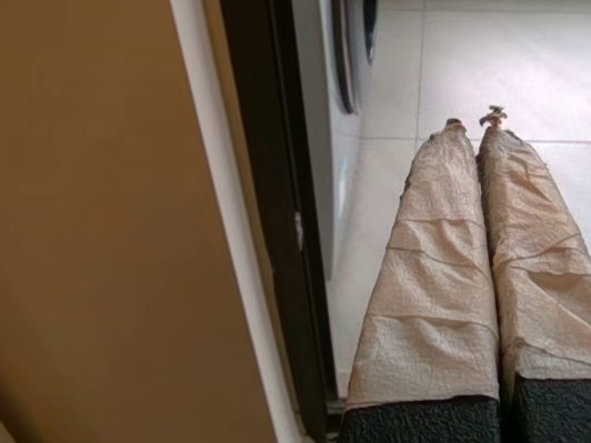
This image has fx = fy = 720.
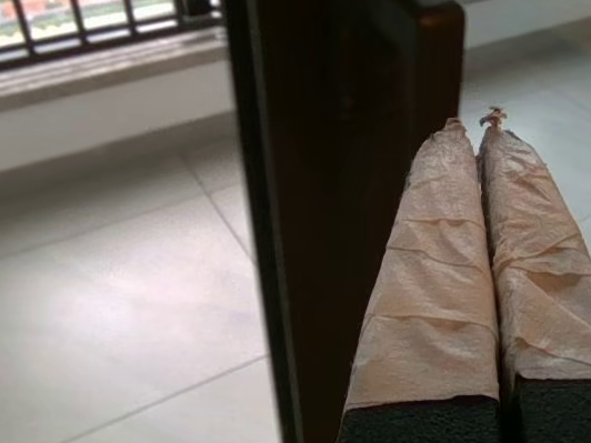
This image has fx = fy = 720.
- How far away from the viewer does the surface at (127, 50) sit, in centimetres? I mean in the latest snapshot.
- It's 188.4 centimetres away.
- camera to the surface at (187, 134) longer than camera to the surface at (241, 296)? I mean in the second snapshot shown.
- Yes.
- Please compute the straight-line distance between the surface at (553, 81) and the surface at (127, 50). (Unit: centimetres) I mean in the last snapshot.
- Looks like 131.0 centimetres.
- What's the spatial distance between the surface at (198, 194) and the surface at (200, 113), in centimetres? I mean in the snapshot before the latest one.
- approx 6.4 centimetres
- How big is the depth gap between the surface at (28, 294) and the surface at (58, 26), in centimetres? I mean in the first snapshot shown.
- 16.5 centimetres, approximately.
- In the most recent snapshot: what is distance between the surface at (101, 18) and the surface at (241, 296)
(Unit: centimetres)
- It's about 79.5 centimetres.
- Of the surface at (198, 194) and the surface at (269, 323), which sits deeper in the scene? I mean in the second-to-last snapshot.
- The surface at (269, 323) is further.
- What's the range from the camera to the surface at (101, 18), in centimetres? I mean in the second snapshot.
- It's about 186.4 centimetres away.
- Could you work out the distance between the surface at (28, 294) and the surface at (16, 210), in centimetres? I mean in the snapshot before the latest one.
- That's roughly 8.9 centimetres.
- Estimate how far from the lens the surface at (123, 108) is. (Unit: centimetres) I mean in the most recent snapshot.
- I'd estimate 184.9 centimetres.
